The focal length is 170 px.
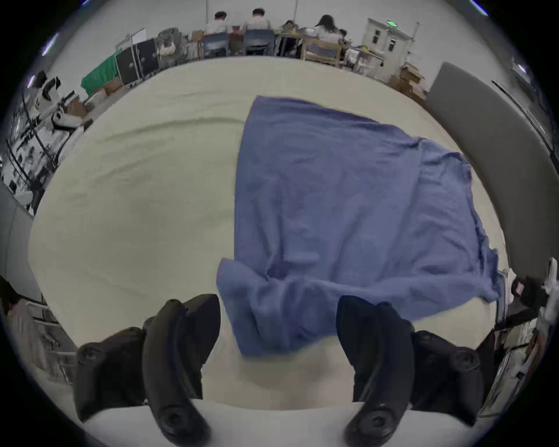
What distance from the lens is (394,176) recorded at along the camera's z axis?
0.778 ft

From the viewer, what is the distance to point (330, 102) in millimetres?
346

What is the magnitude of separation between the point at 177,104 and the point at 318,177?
1.331 ft

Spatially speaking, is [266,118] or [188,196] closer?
[188,196]

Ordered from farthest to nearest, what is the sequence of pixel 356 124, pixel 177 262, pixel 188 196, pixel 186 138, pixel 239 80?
pixel 239 80 → pixel 356 124 → pixel 186 138 → pixel 188 196 → pixel 177 262

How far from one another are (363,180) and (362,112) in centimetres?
29.0

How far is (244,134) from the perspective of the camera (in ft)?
0.78

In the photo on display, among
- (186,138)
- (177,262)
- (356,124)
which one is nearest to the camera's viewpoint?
(177,262)

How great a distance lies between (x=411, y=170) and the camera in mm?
255

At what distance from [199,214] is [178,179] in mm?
70

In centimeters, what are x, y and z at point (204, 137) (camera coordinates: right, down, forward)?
(-12.3, -14.2, 23.0)

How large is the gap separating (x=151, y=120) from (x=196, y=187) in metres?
0.29

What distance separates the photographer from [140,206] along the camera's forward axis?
0.539 ft

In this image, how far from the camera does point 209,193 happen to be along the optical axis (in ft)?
0.59

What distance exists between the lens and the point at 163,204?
0.17m

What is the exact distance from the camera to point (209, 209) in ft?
0.56

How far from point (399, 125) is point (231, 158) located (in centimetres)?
50.9

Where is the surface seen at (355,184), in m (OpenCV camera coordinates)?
(0.108, -0.056, 0.217)

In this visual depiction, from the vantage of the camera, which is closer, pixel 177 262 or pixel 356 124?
pixel 177 262

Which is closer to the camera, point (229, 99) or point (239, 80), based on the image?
point (229, 99)

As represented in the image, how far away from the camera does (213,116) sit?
10.32 inches

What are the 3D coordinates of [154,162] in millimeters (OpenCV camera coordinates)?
(-197, -98, 200)

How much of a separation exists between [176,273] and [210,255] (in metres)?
0.04
